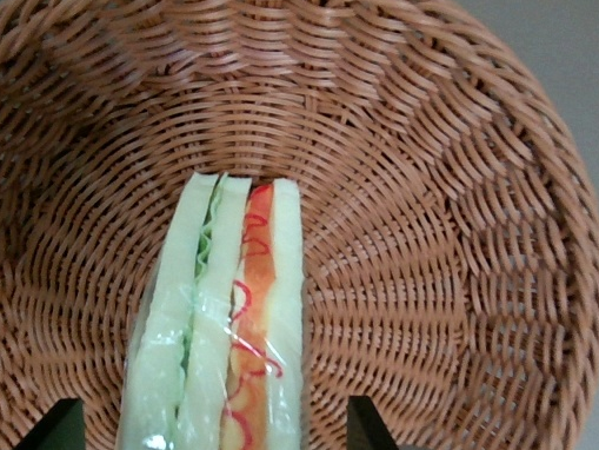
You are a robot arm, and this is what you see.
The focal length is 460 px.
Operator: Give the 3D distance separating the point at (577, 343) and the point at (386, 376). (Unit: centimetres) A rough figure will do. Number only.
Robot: 8
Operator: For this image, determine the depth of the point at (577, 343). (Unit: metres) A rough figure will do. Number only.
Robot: 0.19
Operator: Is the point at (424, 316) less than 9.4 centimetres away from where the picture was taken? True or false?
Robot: false
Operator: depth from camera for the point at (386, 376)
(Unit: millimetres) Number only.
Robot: 222
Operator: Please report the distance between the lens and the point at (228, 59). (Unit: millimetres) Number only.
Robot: 196
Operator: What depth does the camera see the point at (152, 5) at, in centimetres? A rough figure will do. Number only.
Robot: 17
